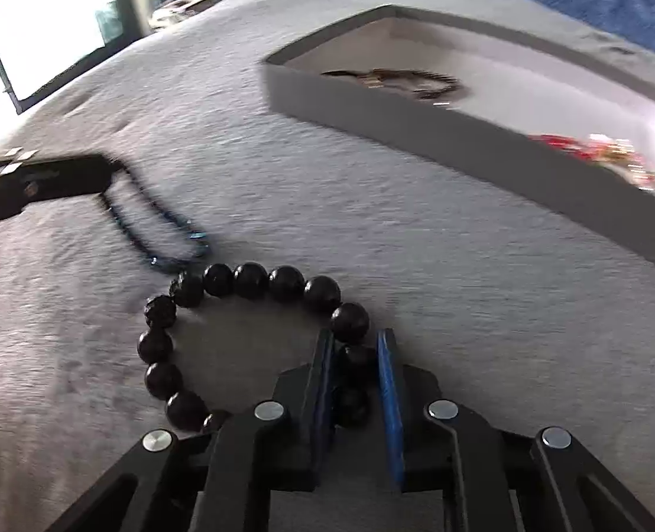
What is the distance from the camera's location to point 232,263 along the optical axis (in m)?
0.16

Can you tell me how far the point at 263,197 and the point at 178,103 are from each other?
0.517 ft

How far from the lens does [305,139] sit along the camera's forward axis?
0.21 meters

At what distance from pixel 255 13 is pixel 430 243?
0.44 m

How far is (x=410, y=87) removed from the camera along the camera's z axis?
24.3 centimetres

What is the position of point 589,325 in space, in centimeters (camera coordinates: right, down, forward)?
(10.9, 2.6, 12.2)

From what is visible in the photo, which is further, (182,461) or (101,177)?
(101,177)

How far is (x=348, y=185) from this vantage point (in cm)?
18.1

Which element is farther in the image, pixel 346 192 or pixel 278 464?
pixel 346 192

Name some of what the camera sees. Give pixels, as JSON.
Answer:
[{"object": "black bead bracelet", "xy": [238, 280]}, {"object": "necklace", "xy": [161, 235]}]

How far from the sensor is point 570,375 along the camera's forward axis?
0.11 metres

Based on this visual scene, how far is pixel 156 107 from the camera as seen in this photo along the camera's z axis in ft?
0.86

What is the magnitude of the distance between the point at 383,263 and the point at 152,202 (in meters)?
0.13

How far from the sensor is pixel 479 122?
15.1cm

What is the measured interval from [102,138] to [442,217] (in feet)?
0.87

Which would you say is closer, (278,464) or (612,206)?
(278,464)

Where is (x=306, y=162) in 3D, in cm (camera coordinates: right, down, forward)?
(-1.2, -5.7, 19.6)

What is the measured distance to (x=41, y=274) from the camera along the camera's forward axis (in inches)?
6.31
